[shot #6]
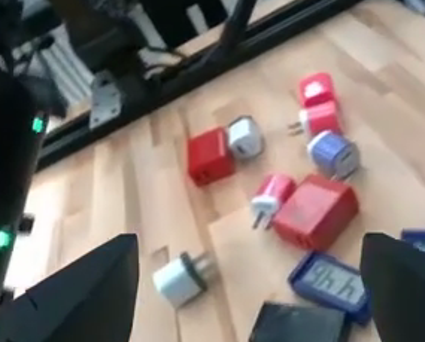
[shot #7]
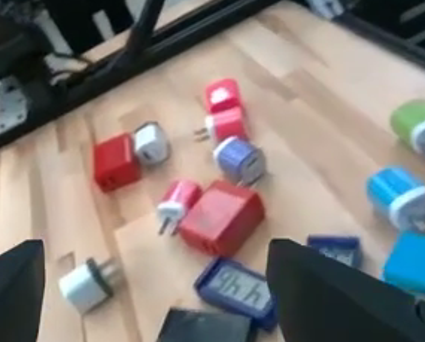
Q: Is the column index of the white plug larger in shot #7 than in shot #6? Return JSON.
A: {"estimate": "no"}
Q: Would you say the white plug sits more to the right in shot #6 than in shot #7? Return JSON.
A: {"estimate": "yes"}
